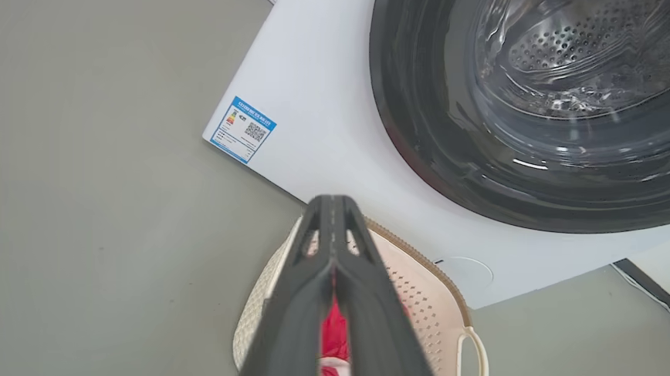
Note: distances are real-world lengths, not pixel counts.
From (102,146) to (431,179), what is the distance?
435mm

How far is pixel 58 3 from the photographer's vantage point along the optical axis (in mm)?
548

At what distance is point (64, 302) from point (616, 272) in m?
1.42

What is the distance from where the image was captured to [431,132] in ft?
1.43

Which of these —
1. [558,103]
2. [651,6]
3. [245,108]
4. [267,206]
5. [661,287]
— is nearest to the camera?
[651,6]

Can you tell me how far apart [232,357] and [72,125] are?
358 millimetres

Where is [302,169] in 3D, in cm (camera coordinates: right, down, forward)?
(-5.0, -2.8, 55.7)

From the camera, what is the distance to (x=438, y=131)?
17.12 inches

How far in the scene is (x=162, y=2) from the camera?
2.208ft

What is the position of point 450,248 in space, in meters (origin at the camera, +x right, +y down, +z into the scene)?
(0.182, 0.094, 0.602)

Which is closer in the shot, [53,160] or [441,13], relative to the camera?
[441,13]

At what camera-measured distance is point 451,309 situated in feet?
1.79

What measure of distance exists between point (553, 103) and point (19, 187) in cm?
62.8

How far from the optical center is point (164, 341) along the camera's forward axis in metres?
0.43

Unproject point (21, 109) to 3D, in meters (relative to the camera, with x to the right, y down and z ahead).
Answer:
(-0.395, -0.099, 0.451)

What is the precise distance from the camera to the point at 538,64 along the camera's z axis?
1.354 ft

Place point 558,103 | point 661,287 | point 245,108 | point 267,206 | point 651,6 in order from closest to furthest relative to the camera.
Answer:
point 651,6
point 558,103
point 245,108
point 267,206
point 661,287

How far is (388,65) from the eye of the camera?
387mm

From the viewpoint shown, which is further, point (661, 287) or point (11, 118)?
point (661, 287)

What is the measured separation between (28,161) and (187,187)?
0.603ft

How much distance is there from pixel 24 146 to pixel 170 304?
25.9 centimetres

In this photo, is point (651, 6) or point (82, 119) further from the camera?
point (82, 119)

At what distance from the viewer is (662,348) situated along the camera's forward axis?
110.6cm
